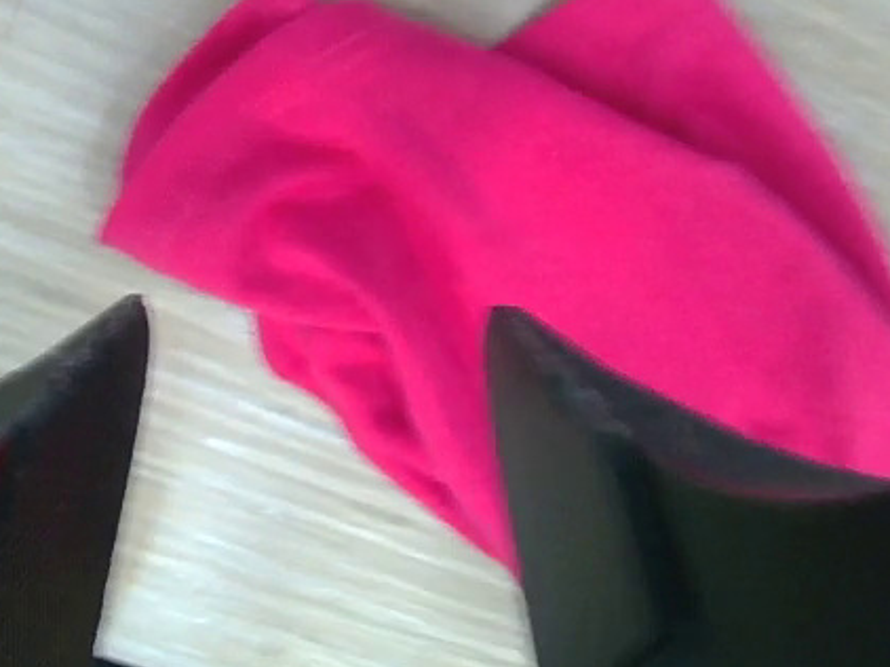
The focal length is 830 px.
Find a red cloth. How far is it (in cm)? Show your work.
Position in the image: (361, 176)
Edges: (401, 486), (756, 54)
Apparent size = sqrt((756 - 401)**2 + (486 - 54)**2) = 559 px
True size ~ 18.1 cm
Depth = focal length * true size / apparent size = 830 * 18.1 / 559 = 26.9 cm
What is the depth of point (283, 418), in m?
0.304
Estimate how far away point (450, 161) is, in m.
0.246
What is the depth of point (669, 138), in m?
0.251
